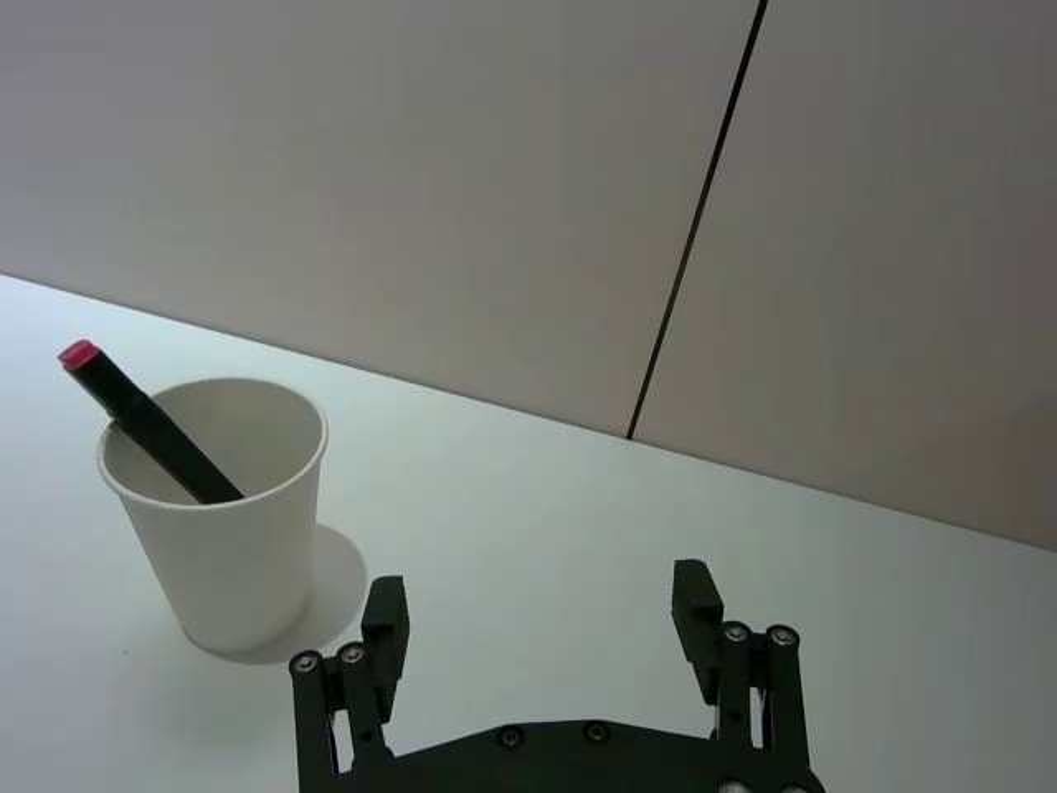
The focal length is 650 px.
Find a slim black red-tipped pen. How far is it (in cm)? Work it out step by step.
Location: (154, 433)
Endpoints: (135, 442), (164, 413)
Apparent size = √((164 - 135)² + (442 - 413)²) = 41 px
True size ≈ 1.7 cm
Distance from the camera = focal length × true size / apparent size = 650 × 1.7 / 41 = 27.0 cm
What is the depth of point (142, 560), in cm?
35.5
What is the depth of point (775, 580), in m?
0.41
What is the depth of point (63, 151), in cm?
47.4
